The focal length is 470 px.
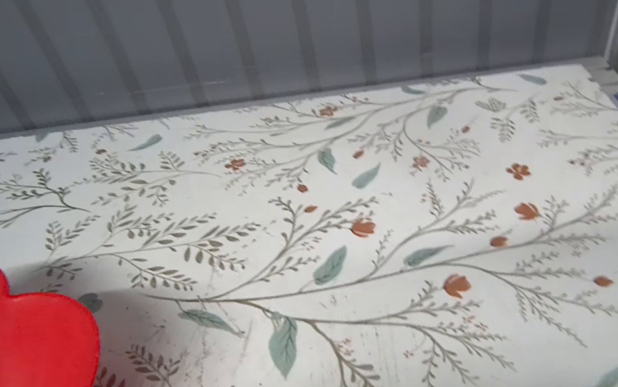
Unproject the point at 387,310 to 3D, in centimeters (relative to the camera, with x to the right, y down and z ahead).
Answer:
(4.3, 6.0, 24.8)

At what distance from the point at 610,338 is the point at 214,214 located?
25.7 centimetres

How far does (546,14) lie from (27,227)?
0.458 m

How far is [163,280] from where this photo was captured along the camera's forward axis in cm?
30.3

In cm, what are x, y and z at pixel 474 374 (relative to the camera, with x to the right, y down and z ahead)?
(7.9, 8.1, 20.8)

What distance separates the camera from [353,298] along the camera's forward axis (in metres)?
0.259

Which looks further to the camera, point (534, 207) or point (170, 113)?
point (170, 113)

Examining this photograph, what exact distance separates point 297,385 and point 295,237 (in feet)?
0.328

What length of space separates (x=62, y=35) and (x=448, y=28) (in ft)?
1.129

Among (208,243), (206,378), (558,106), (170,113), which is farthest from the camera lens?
(170,113)

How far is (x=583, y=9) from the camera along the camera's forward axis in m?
0.420

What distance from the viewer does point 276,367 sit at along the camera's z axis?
0.237m

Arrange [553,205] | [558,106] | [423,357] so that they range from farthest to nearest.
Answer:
1. [558,106]
2. [553,205]
3. [423,357]

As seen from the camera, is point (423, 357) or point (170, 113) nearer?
point (423, 357)

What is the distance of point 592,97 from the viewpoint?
35.7 centimetres

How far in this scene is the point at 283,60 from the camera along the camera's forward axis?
0.472 metres

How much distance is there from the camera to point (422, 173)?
329 mm

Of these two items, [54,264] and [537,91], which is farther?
[537,91]

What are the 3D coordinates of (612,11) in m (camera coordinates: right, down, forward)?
(0.291, -0.164, 0.418)

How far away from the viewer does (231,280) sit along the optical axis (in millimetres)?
290

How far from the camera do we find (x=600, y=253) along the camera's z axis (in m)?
0.242

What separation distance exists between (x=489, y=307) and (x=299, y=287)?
0.108 meters

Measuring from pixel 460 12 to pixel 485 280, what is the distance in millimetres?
277
